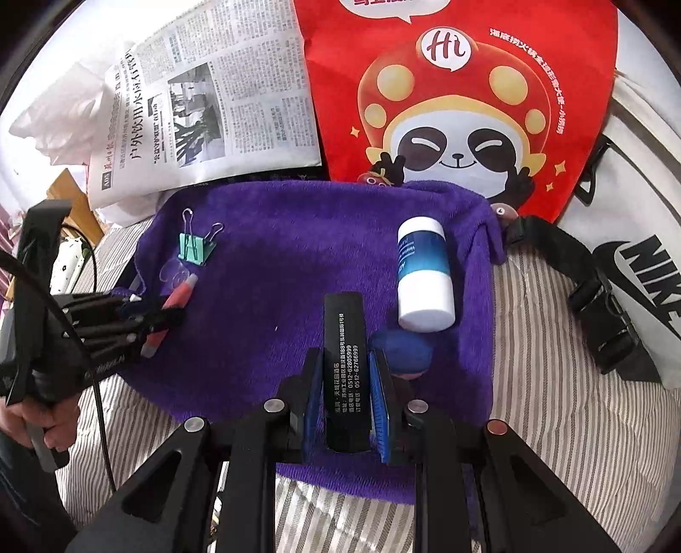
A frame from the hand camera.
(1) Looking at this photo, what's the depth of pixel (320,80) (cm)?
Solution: Somewhere near 15.2 centimetres.
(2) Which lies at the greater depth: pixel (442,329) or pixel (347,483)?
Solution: Pixel (442,329) lies farther out.
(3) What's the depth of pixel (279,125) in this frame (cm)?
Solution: Estimated at 19.4 centimetres.
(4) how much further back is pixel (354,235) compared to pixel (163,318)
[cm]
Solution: 5.0 centimetres, approximately.
